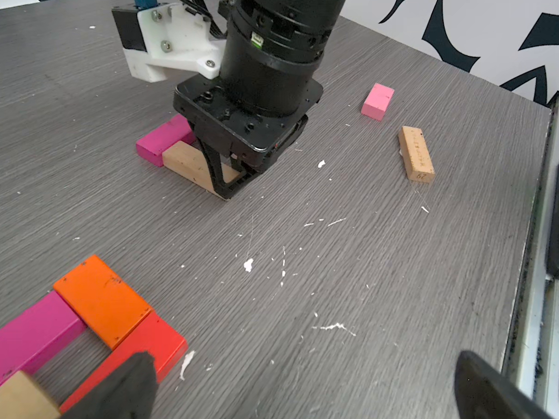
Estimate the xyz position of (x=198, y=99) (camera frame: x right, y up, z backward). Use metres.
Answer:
(-0.050, 0.065, -0.195)

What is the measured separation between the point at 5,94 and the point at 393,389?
17.76 inches

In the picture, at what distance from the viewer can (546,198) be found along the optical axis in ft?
1.108

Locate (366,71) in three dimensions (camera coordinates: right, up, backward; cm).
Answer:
(13.9, 20.7, -47.9)

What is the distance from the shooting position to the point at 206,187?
0.289 metres

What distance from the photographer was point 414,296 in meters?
0.250

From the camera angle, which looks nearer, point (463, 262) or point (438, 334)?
point (438, 334)

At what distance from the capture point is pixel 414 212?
307mm

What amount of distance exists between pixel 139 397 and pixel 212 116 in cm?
14.1

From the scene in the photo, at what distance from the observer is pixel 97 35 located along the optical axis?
44.4 cm

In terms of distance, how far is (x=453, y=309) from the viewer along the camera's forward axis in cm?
24.7

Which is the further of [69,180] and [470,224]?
[470,224]

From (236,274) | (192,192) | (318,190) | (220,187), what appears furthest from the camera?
(318,190)

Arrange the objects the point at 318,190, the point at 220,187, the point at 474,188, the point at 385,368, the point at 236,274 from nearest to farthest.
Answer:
the point at 385,368 → the point at 236,274 → the point at 220,187 → the point at 318,190 → the point at 474,188

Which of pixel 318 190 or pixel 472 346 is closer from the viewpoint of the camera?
pixel 472 346

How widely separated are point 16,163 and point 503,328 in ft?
1.419

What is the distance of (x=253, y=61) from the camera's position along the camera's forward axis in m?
0.174

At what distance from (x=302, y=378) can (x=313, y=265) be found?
0.080 metres

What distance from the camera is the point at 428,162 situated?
33.6 cm

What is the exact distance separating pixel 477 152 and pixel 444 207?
4.90 inches

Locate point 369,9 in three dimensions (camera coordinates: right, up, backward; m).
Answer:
(0.191, 0.396, -0.628)

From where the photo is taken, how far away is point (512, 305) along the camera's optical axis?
0.255 m

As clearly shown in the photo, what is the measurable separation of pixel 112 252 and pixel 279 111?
0.162m
